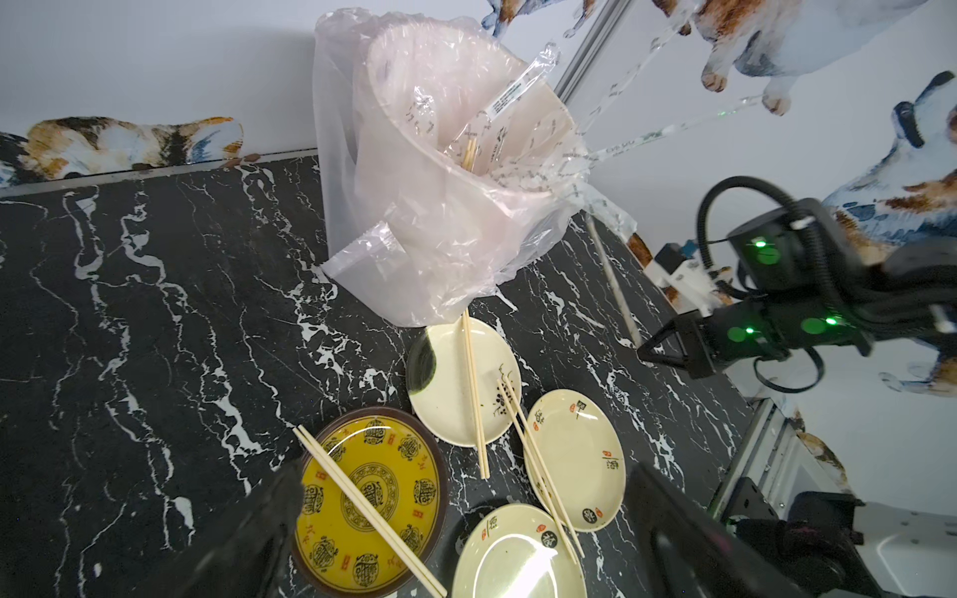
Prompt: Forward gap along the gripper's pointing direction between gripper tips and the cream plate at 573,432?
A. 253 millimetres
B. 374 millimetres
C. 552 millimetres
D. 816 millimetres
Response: A

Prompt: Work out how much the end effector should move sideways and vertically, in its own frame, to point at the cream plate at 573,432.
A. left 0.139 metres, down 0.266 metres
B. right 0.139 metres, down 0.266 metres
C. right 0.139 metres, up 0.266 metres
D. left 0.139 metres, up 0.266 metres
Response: B

